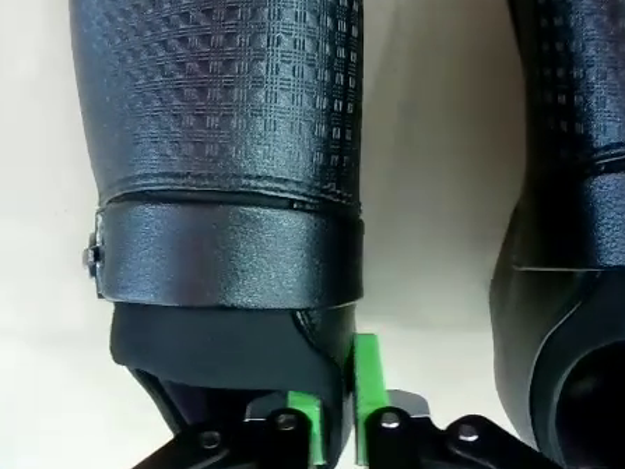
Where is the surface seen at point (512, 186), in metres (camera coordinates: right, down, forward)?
(0.077, -0.018, 0.185)

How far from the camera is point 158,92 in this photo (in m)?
0.104

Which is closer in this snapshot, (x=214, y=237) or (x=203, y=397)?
(x=214, y=237)

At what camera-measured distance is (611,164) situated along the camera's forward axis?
0.097 metres

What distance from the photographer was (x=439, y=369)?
0.261 metres

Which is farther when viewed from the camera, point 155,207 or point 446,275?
point 446,275

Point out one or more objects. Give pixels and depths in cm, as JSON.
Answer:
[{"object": "nearer-to-centre shoe", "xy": [220, 87], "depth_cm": 10.2}]

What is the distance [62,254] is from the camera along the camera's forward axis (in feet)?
0.753

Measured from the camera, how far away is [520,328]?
0.436 ft

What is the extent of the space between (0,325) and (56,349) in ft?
0.135

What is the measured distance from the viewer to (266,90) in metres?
0.102

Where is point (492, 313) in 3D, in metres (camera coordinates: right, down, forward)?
(0.076, 0.034, 0.203)

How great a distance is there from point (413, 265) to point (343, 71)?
123 millimetres

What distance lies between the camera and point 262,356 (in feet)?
0.362

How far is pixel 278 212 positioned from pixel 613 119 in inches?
3.02

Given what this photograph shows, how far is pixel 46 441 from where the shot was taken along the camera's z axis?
38.7cm
